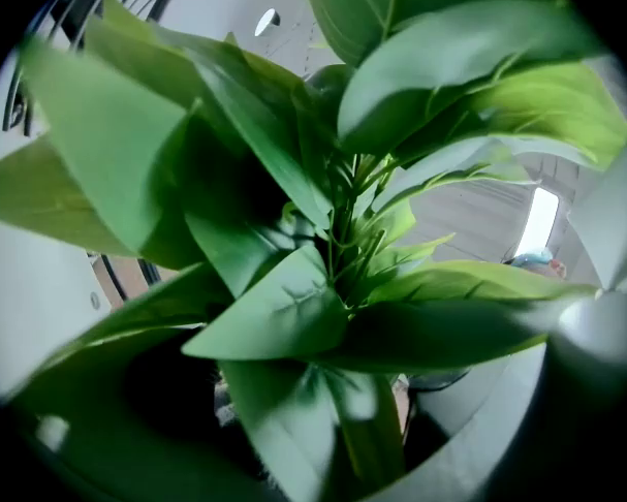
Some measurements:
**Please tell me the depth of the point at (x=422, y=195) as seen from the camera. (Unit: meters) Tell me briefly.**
Somewhere near 1.40 m.

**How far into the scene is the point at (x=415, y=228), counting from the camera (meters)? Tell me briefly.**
Close to 1.54 m.

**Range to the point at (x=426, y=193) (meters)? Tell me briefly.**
Depth: 1.37 m.

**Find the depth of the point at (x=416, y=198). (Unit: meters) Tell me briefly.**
It's roughly 1.46 m from the lens.

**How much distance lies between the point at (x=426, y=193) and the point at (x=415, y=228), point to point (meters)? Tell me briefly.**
Best guess: 0.40 m.

